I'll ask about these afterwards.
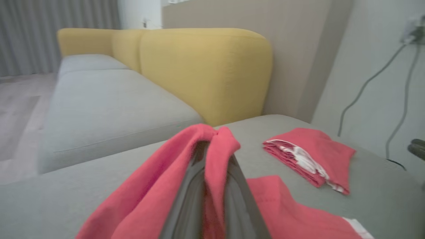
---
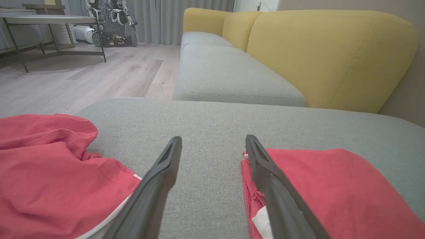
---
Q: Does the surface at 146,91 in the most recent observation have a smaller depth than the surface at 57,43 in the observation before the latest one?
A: yes
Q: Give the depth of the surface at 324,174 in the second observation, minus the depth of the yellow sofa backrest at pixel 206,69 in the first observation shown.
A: -50.3 centimeters
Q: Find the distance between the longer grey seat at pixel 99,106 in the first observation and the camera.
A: 63.7 centimeters
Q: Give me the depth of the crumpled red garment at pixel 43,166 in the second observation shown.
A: 17.3 centimeters
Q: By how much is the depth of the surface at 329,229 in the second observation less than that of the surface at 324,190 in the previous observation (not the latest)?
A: 16.5 centimeters
